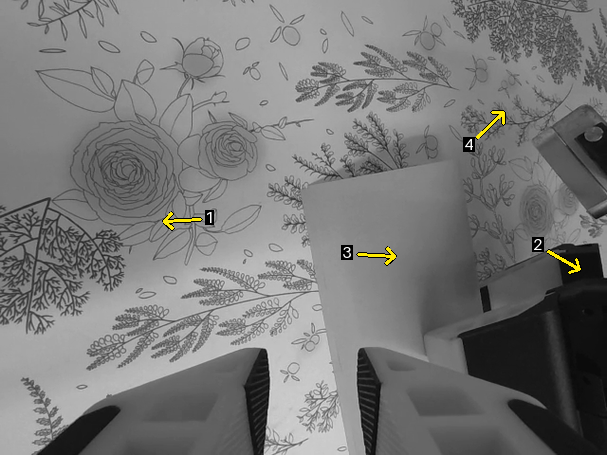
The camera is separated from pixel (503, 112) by 25 centimetres.
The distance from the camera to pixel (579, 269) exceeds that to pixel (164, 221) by 3 centimetres.
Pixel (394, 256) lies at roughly 18 centimetres from the camera.
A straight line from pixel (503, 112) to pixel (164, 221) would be 23 centimetres long.
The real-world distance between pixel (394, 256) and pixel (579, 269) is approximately 9 centimetres.
